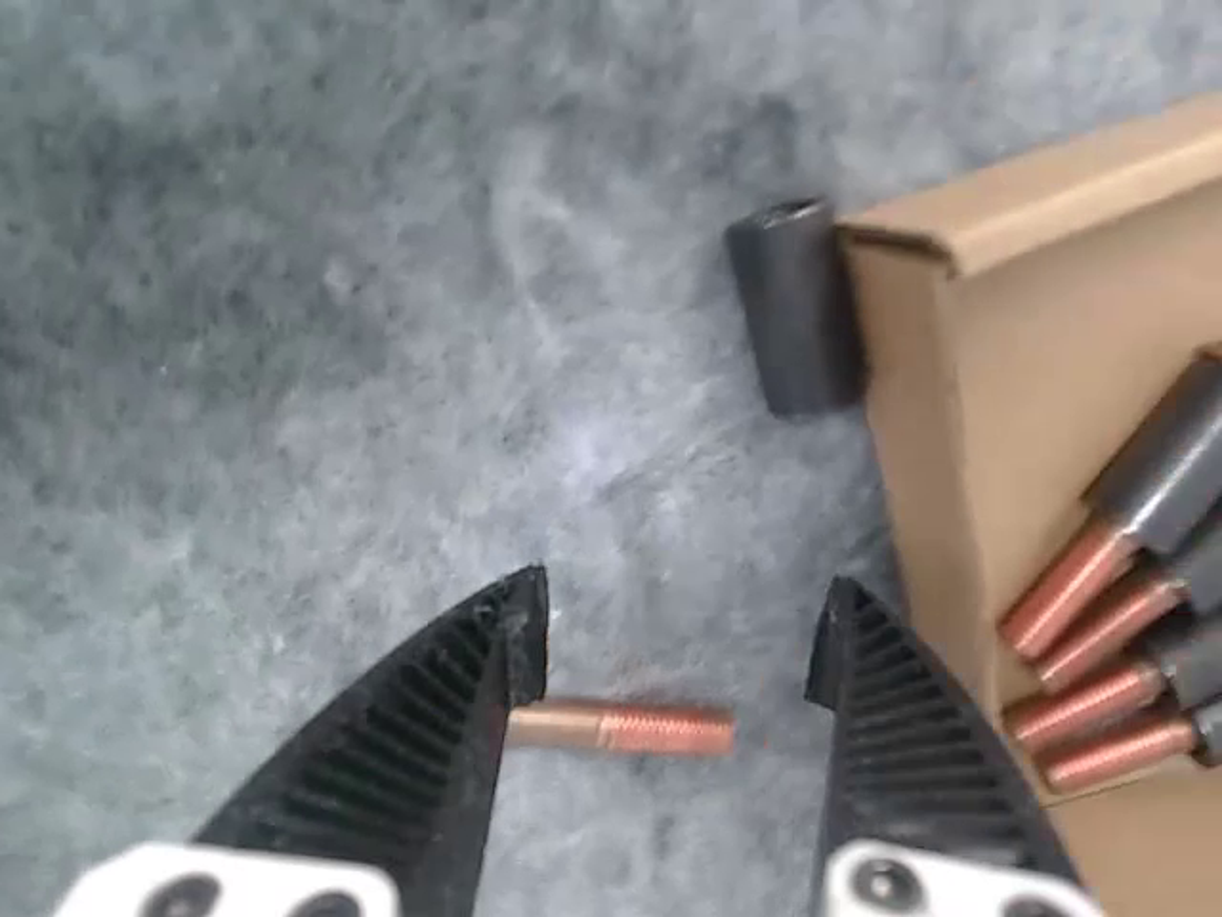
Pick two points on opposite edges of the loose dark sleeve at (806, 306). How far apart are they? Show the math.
Physical size ≈ 1.9 cm
Edges: (747, 320), (853, 296)
Size in pixels = √((853 - 747)² + (320 - 296)²) = 109 px
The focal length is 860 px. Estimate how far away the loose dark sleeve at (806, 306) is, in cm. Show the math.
Distance from the camera = focal length · physical size / size in pixels = 860 · 1.9 / 109 = 15.0 cm
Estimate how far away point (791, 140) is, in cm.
15.2
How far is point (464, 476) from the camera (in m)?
0.16
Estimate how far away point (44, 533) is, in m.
0.15
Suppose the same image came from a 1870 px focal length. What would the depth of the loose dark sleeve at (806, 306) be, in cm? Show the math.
Distance from the camera = focal length · physical size / size in pixels = 1870 · 1.9 / 109 = 32.6 cm
